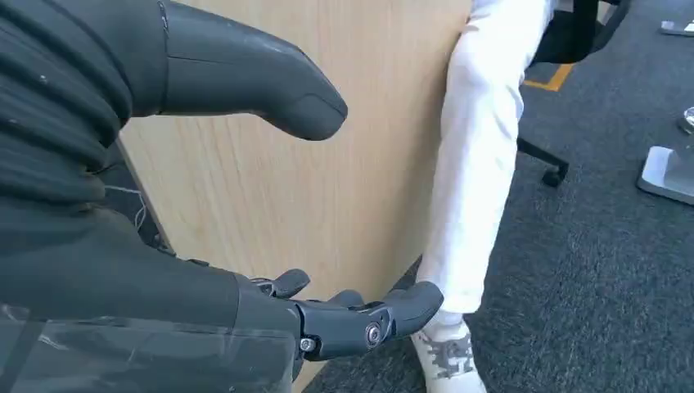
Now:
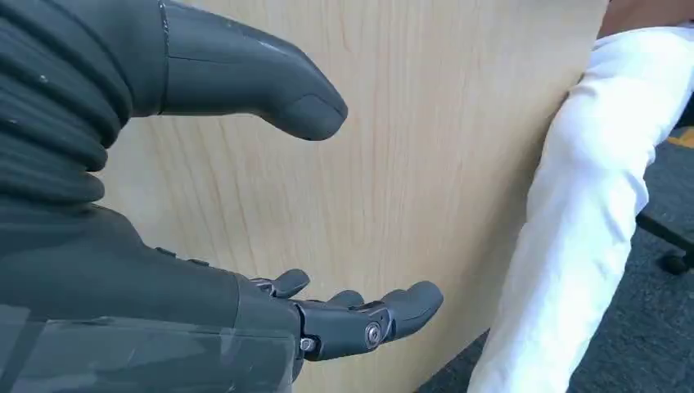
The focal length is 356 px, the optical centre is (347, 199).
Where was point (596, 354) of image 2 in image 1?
[506, 254]
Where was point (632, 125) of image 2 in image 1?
[506, 52]
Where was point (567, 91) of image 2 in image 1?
[459, 32]
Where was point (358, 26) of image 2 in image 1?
out of view
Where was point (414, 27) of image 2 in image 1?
out of view
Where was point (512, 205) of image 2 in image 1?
[429, 132]
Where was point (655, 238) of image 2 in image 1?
[537, 161]
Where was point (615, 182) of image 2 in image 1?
[500, 94]
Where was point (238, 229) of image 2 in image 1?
[225, 147]
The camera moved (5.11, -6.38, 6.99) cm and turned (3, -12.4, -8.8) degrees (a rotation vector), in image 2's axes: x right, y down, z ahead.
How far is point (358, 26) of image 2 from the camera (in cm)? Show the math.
In image 1: out of view, so can't triangulate
Estimated depth ≈ 24.8 cm
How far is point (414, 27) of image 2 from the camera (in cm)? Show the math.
In image 1: out of view, so can't triangulate
Estimated depth ≈ 27.6 cm
